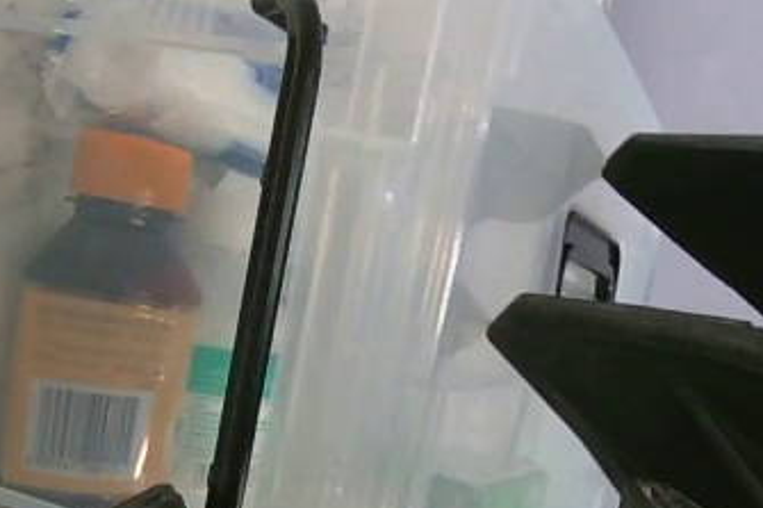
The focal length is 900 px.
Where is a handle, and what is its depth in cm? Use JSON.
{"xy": [288, 3], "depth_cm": 14.3}
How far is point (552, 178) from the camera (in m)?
0.199
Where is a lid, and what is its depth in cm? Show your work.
Location: (135, 171)
Edges: (75, 159), (189, 180)
Apparent size = √((189 - 75)² + (180 - 159)²) = 116 px
True size ≈ 2.8 cm
Depth = focal length · true size / apparent size = 900 · 2.8 / 116 = 21.7 cm
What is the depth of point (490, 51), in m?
0.151
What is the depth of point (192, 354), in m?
0.237
